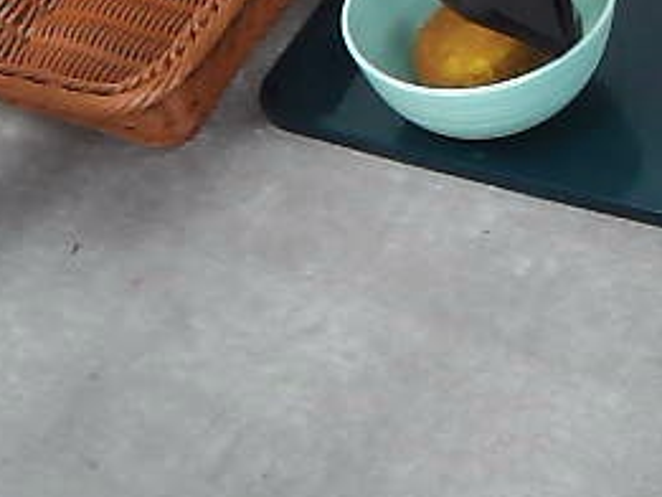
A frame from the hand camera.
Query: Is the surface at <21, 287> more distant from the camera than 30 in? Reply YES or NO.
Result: NO
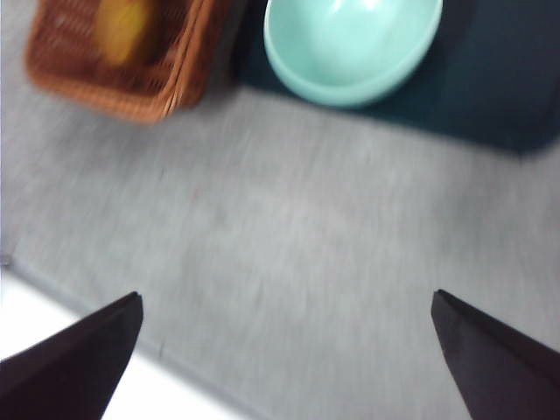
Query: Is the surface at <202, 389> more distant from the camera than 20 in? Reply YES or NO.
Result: NO
